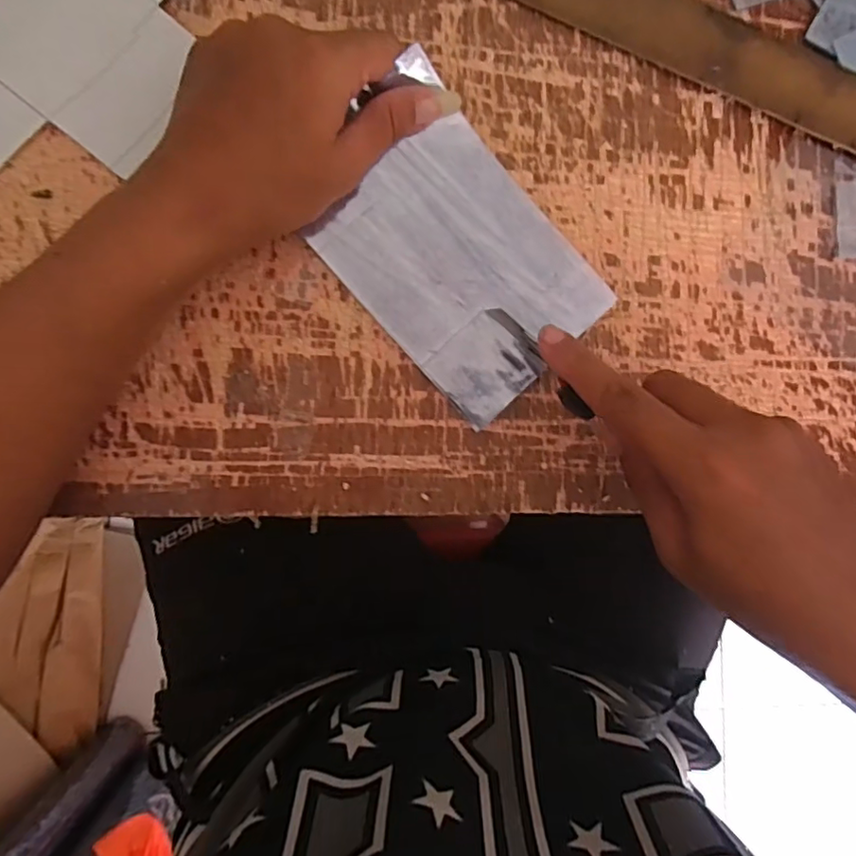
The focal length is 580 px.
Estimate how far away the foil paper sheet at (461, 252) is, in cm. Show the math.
Edge pixels: (365, 176), (542, 375)
Physical size ≈ 14.3 cm
Apparent size = sqrt((542 - 365)^2 + (375 - 176)^2) = 266 px
Distance from the camera = focal length * physical size / apparent size = 580 * 14.3 / 266 = 31.2 cm
